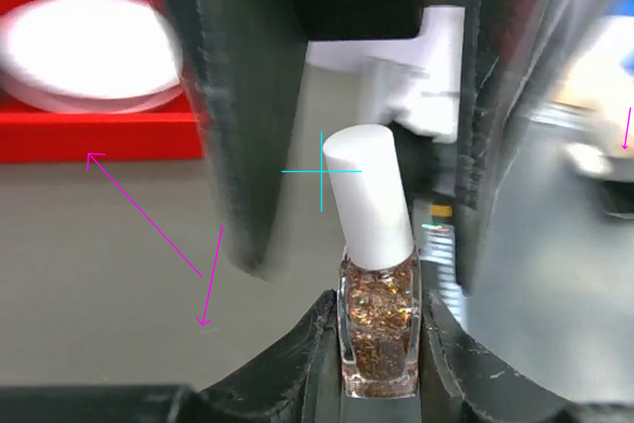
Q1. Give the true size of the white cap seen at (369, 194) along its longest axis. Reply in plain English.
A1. Probably 1.3 inches.

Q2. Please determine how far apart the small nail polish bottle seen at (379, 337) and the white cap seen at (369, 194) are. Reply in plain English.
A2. I'd say 1.4 inches.

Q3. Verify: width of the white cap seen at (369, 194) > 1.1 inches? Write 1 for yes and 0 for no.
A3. 0

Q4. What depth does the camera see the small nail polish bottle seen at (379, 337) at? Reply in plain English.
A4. That's 4.7 inches.

